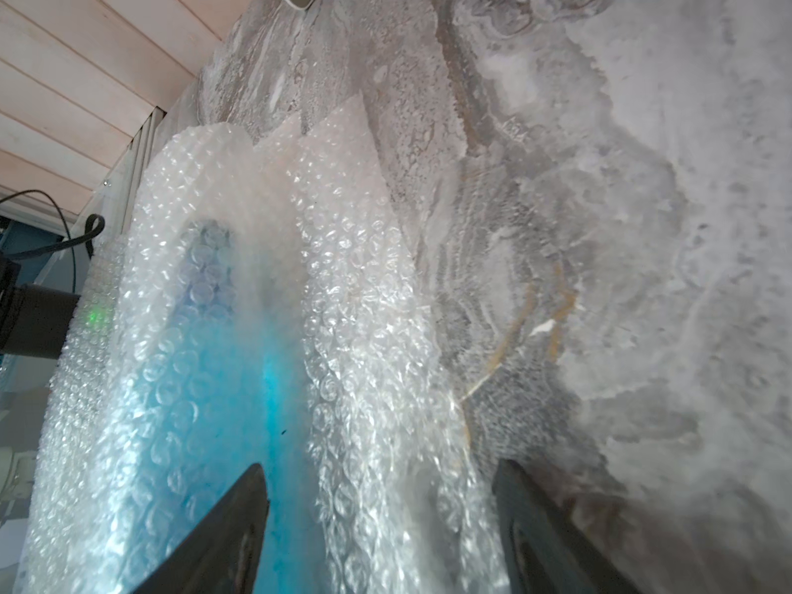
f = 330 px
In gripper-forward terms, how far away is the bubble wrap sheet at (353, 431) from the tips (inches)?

Around 1.3 inches.

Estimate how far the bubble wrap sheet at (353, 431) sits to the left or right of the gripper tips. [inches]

Left by 0.6 inches.

